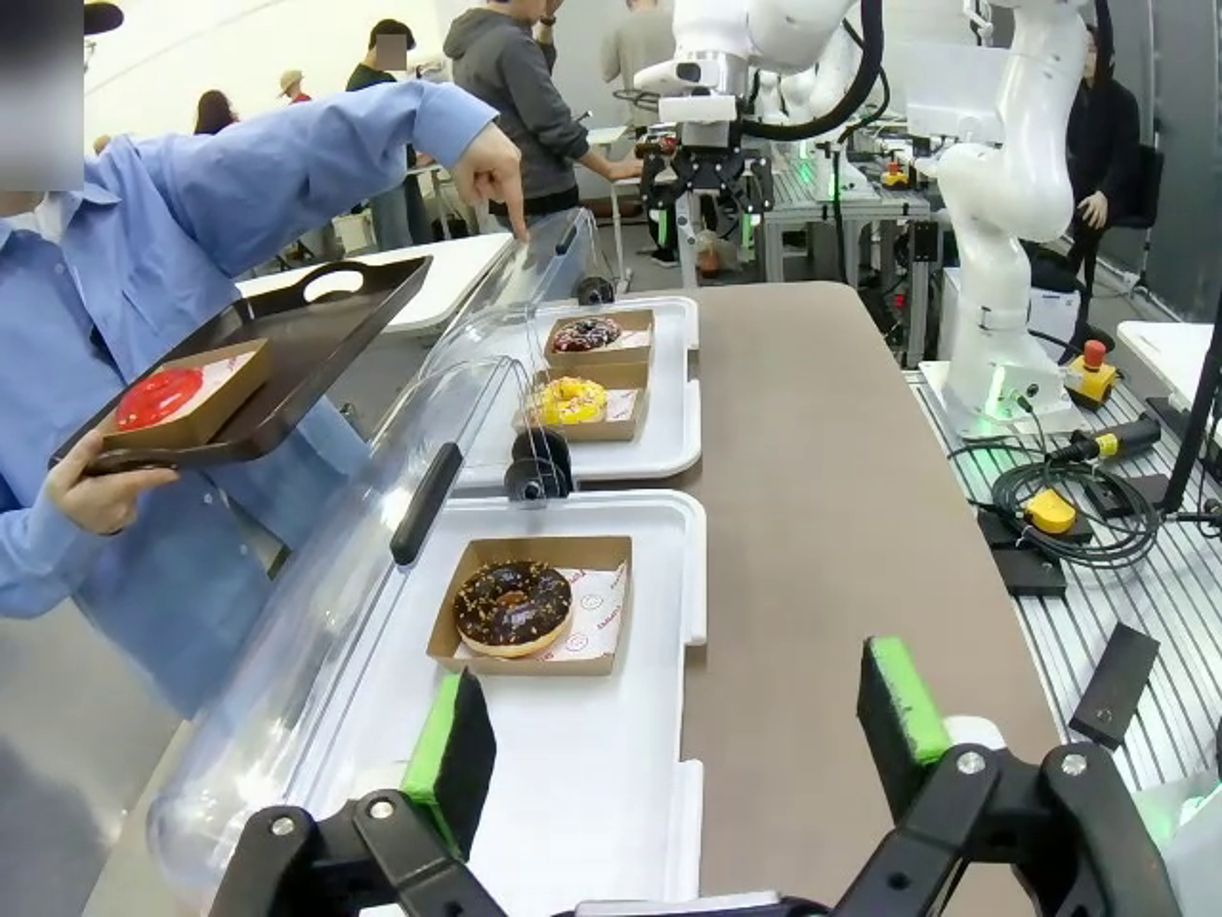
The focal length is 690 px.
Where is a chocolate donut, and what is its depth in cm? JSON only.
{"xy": [510, 610], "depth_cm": 51.5}
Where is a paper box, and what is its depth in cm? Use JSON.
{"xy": [583, 650], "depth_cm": 50.2}
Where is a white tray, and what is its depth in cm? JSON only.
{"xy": [592, 812], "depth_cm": 39.2}
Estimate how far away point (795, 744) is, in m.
0.421
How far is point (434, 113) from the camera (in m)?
0.607
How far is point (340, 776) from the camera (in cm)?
42.8
